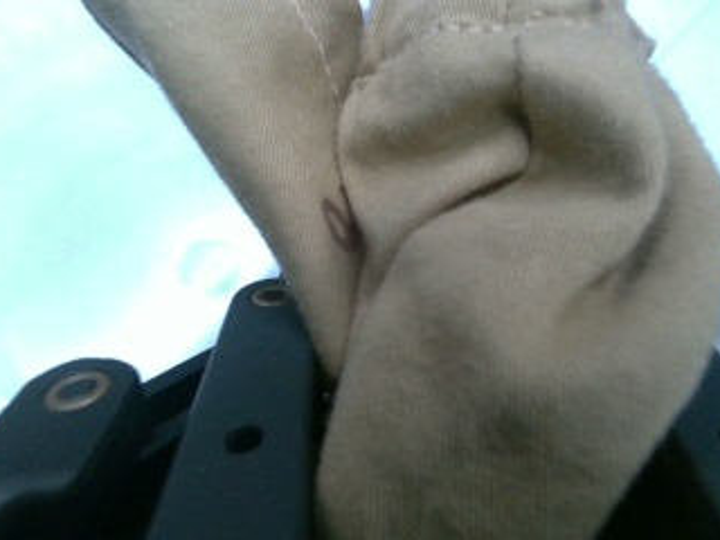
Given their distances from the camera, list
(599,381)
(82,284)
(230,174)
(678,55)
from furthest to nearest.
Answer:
(678,55), (82,284), (230,174), (599,381)

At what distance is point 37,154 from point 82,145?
0.56 inches

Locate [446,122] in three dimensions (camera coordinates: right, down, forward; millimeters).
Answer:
(12, -20, 65)

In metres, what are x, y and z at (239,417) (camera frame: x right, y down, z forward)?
(-0.015, 0.019, 0.063)

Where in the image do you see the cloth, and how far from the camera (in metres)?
[514,259], 0.057 metres

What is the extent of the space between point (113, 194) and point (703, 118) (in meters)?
0.27

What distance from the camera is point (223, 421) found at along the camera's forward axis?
0.06m

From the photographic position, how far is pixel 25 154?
0.573 ft

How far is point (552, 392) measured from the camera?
53 millimetres

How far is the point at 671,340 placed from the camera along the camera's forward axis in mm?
53

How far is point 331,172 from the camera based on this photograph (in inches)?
3.09

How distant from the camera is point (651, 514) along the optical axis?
59mm

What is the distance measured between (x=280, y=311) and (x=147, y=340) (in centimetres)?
10.5

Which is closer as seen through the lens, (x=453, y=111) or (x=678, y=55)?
(x=453, y=111)

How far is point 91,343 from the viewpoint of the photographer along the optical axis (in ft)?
0.54

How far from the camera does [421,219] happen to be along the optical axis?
0.07m

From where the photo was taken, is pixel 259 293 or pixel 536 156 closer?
pixel 536 156

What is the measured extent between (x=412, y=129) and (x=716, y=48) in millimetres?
271
